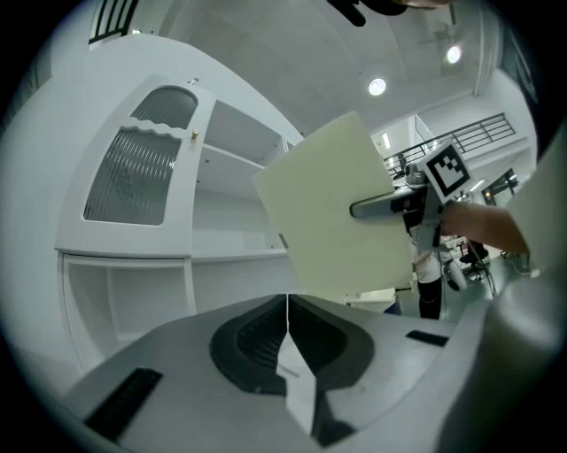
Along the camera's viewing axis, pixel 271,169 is 24.8 cm out.
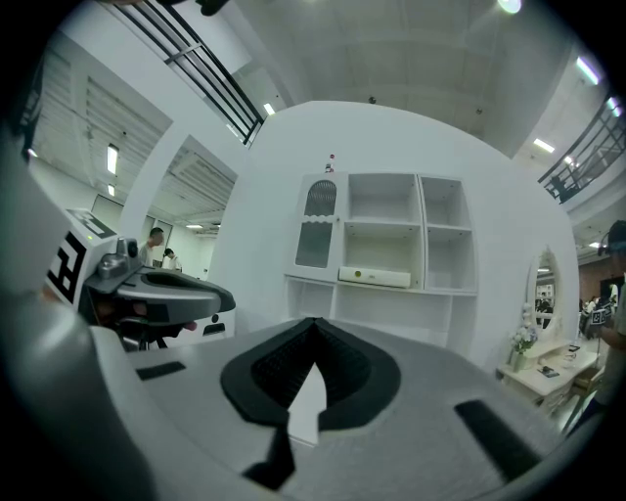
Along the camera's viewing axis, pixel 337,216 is 77.4 cm out.
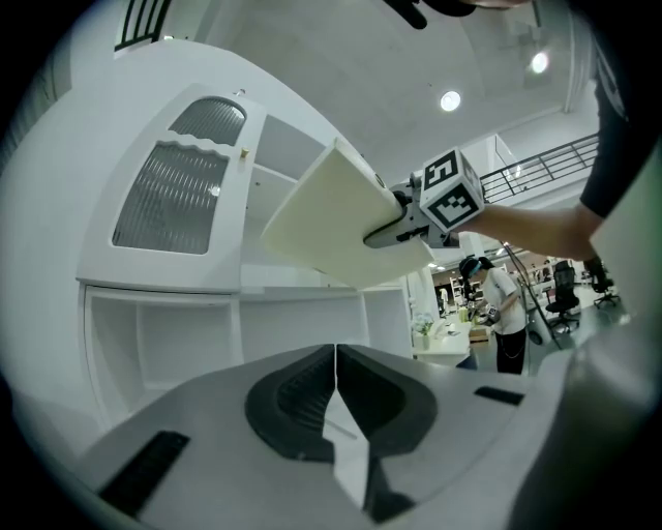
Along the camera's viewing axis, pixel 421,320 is 106.6 cm out.
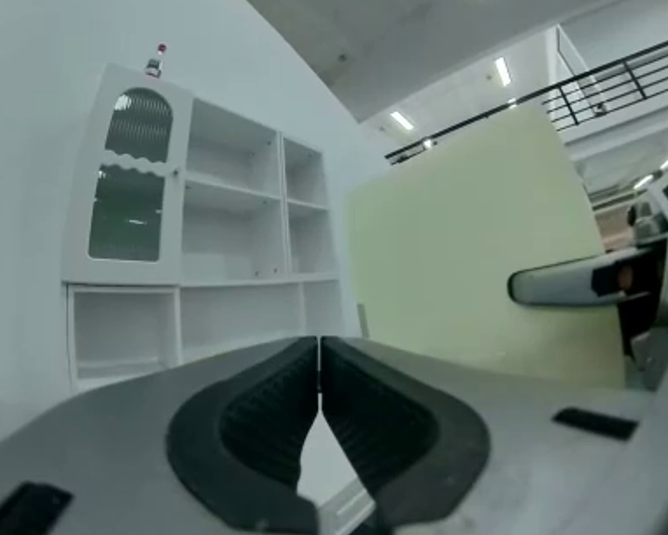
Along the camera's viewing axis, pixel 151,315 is 79.0 cm out.
